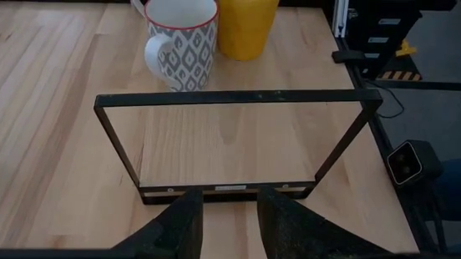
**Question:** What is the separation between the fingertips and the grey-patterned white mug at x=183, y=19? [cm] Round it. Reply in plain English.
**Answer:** 28 centimeters from the fingertips.

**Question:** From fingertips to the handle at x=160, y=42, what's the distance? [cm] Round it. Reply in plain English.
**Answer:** Close to 23 centimeters.

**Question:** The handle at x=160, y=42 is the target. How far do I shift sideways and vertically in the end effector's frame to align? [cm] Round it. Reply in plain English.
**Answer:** Go 6 centimeters left and 7 centimeters up.

